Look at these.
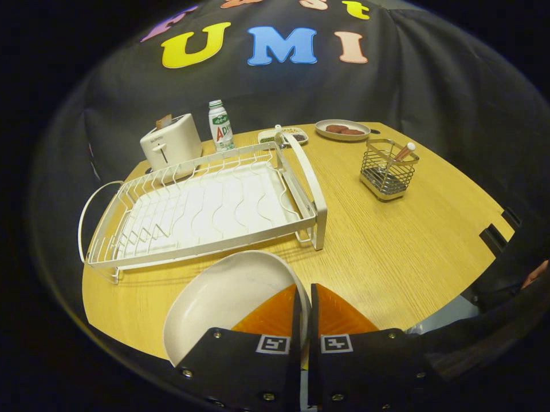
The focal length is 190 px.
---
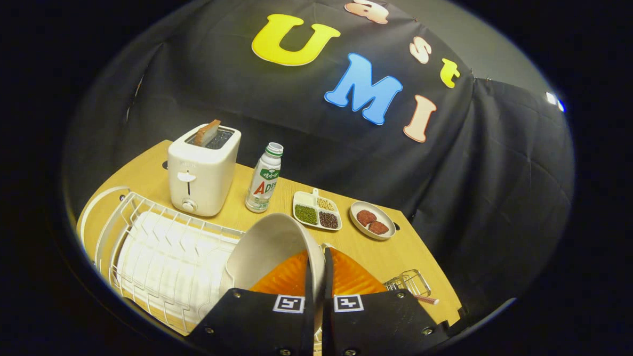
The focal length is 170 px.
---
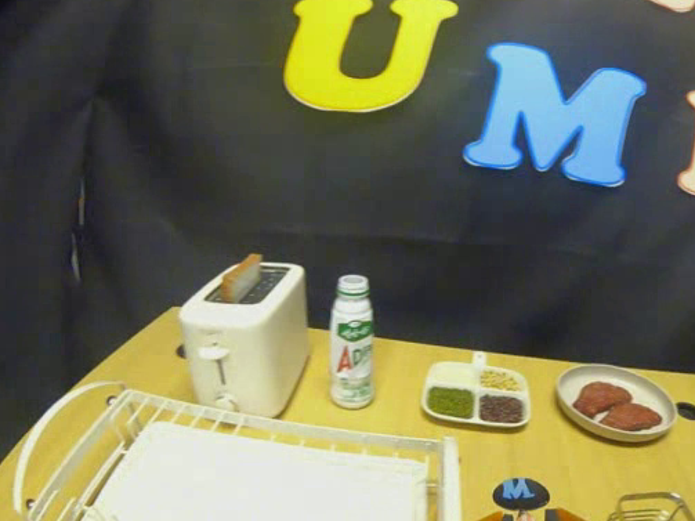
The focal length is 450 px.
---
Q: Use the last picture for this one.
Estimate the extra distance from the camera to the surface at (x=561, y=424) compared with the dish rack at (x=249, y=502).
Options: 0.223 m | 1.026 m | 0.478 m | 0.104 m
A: 0.104 m
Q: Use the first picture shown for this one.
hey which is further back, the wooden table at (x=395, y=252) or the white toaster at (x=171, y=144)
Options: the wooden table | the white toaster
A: the white toaster
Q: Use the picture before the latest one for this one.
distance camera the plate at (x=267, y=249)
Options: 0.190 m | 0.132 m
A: 0.190 m
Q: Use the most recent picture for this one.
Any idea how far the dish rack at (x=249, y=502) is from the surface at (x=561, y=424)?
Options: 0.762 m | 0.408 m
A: 0.408 m
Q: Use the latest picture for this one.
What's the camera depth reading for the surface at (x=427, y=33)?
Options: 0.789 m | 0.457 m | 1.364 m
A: 0.789 m
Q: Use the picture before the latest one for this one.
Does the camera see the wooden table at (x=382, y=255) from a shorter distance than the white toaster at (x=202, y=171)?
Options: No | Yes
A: No
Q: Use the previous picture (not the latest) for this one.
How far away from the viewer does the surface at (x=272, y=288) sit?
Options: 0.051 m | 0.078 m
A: 0.078 m
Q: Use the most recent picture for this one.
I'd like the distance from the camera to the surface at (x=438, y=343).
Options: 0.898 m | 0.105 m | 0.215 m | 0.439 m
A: 0.898 m
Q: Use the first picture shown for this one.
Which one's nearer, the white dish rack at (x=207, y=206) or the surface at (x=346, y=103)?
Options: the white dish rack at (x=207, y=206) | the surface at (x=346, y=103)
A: the white dish rack at (x=207, y=206)
